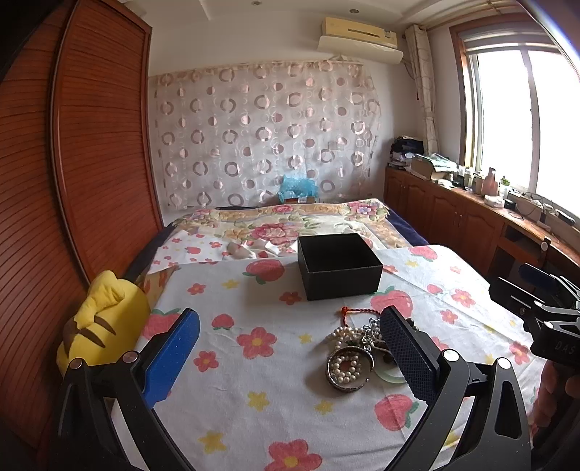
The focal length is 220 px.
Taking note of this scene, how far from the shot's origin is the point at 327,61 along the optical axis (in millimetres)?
1596

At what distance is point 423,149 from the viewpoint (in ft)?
5.959

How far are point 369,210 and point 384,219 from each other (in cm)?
14.1

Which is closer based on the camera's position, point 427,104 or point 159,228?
point 159,228

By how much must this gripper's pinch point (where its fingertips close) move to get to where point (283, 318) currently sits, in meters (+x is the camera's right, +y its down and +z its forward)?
(-0.009, 0.074, 0.196)

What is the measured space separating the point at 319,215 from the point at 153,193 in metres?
1.076

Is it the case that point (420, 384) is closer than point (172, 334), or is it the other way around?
point (420, 384)

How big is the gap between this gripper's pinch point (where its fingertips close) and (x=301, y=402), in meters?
0.159

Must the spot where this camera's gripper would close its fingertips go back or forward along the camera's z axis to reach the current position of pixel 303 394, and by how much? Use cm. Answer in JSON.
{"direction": "forward", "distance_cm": 8.3}

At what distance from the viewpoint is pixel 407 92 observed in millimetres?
1776

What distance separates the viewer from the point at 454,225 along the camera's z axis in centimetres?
130.1

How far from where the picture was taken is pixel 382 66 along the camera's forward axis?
5.354 ft

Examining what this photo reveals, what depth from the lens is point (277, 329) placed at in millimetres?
307

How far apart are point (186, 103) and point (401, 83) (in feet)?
7.422

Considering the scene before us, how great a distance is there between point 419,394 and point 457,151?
2.274 m

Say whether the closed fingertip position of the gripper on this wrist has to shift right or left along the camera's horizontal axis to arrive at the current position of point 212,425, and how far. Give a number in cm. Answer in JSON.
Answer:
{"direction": "left", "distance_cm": 8.3}

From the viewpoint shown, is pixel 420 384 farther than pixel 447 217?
No

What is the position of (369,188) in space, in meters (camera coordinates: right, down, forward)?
(0.849, -0.616, 2.216)

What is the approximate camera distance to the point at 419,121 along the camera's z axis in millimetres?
1816

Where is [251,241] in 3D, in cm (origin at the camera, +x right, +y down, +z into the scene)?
(-19.2, -2.3, 111.3)

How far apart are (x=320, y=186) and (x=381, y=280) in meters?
1.929

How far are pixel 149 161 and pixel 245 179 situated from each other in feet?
3.674

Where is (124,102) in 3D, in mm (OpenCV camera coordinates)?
(-824, -719, 705)

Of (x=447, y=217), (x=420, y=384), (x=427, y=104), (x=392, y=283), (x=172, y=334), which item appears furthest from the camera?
(x=427, y=104)

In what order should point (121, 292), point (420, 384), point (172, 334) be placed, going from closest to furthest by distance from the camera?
point (420, 384) → point (172, 334) → point (121, 292)

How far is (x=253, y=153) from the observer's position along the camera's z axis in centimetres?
198.9

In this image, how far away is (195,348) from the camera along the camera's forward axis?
26.9 centimetres
